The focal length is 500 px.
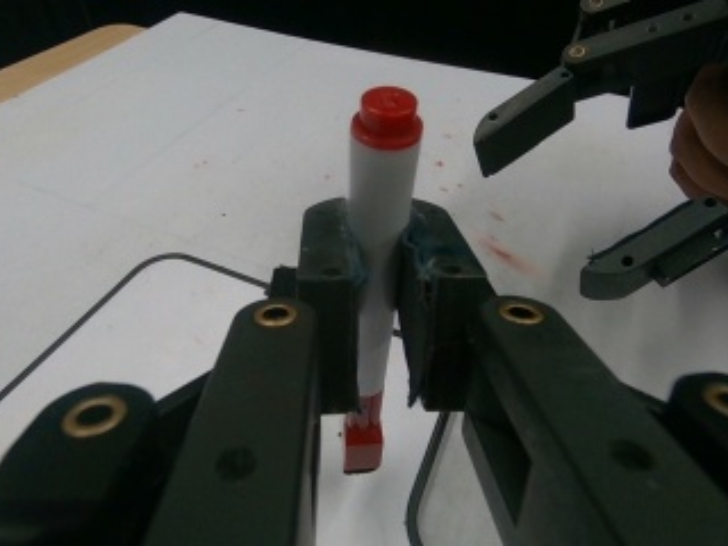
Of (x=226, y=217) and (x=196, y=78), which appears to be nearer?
(x=226, y=217)

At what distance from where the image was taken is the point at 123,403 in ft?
0.198

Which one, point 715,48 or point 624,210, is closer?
point 715,48

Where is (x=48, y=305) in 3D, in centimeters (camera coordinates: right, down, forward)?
(-14.6, 1.5, 22.3)

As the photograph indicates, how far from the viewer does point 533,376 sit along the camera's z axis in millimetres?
65

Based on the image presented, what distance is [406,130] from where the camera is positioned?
8.6cm

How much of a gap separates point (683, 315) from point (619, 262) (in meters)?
0.122

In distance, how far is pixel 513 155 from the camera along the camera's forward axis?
18.7 centimetres

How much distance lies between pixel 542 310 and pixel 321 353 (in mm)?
37

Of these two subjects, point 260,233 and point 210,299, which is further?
point 260,233

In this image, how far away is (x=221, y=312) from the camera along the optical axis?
0.220 metres

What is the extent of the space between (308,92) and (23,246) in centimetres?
23.0

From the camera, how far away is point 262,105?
36.7 centimetres

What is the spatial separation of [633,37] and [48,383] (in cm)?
25.1

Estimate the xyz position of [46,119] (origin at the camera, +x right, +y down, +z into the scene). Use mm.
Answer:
(-226, -109, 341)

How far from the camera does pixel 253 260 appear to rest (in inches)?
9.84

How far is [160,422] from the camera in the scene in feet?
0.212

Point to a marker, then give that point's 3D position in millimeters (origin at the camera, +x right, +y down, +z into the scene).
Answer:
[381,214], at (3, -11, 96)
